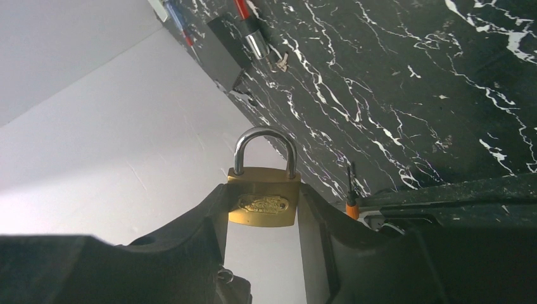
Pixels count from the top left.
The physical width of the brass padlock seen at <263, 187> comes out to 3.7 cm.
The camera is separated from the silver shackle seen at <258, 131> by 12.9 cm.
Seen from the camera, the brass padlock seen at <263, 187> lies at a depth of 13.7 cm.
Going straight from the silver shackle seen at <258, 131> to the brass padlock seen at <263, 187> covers 2.8 cm.
